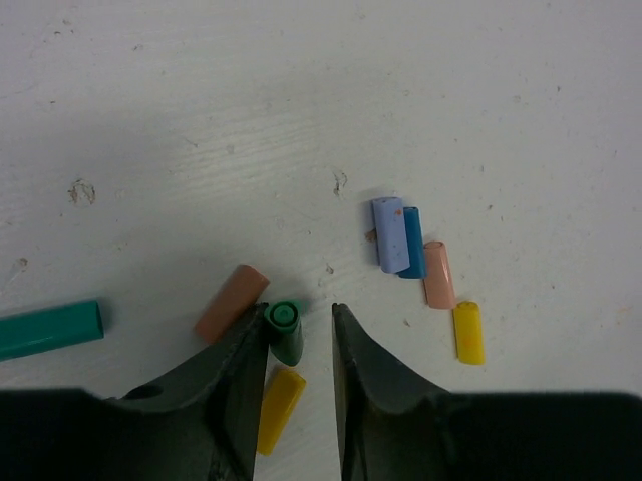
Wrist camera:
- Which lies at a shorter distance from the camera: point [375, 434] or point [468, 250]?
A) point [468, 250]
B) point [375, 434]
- B
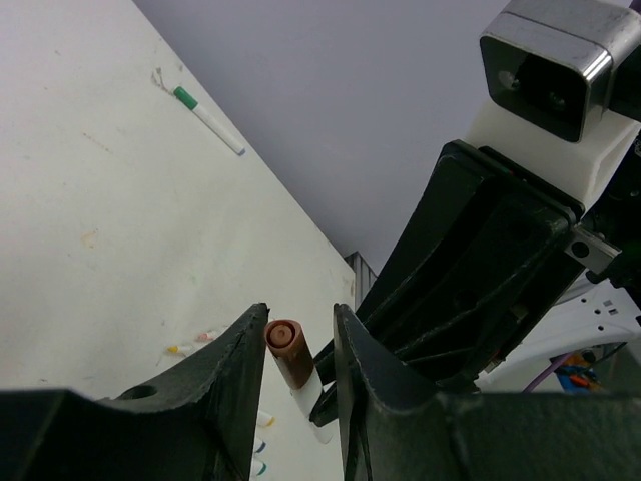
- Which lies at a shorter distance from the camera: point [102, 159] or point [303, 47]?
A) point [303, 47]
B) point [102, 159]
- B
